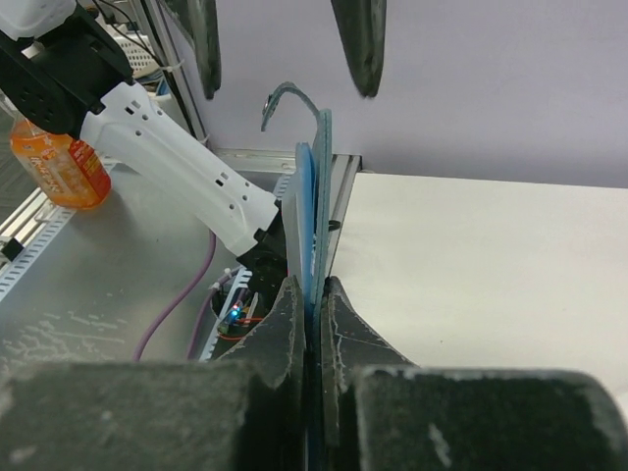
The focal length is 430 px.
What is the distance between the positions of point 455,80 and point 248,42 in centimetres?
31.5

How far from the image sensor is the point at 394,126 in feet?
2.27

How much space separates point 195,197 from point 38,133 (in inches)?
14.80

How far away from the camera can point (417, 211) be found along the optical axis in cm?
64.3

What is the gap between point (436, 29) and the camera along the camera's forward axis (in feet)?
1.86

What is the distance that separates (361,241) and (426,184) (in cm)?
15.7

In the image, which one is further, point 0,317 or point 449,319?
point 0,317

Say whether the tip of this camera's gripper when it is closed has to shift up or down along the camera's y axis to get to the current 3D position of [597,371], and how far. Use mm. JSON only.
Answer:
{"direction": "down", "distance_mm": 129}

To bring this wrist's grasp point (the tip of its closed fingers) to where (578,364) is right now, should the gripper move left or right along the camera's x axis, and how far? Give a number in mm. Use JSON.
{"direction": "right", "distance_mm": 289}

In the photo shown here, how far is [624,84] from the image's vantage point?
1.823ft

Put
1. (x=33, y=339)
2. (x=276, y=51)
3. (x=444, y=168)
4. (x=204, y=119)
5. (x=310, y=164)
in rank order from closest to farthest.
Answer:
(x=310, y=164) → (x=33, y=339) → (x=276, y=51) → (x=444, y=168) → (x=204, y=119)

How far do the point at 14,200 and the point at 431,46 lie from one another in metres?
2.23

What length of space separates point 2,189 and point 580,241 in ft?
8.31

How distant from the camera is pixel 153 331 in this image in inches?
21.74

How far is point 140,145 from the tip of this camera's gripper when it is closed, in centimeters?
31.0

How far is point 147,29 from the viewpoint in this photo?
0.64 meters

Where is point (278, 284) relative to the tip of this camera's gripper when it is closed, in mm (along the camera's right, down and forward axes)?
(-39, 35, 306)

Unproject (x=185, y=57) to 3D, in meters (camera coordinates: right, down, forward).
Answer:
(-0.206, -0.287, 0.684)

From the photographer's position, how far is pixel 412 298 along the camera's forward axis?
54.0 cm

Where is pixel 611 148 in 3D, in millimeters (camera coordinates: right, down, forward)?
(446, -130, 623)

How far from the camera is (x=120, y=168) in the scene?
80.7cm

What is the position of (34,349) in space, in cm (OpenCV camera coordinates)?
(-36.5, 15.0, 55.5)

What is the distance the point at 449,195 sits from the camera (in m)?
0.66

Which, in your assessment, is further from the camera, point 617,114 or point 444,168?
point 444,168

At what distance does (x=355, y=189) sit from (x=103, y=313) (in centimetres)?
41.5

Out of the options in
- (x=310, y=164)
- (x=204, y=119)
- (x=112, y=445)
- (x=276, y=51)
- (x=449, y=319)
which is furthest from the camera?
(x=204, y=119)

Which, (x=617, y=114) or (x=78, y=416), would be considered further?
(x=617, y=114)
